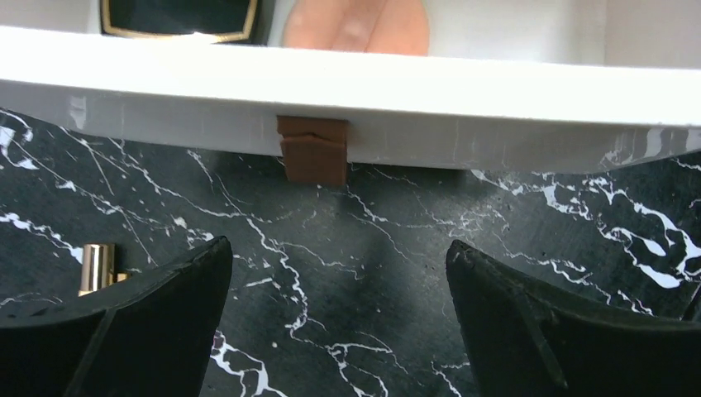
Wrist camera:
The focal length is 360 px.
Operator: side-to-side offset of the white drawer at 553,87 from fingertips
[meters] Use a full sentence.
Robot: Taken left-right from the claw, the white drawer at 553,87 is located 0.05 metres to the right.
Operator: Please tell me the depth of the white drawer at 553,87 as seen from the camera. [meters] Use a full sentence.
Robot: The white drawer at 553,87 is at a depth of 0.09 metres.
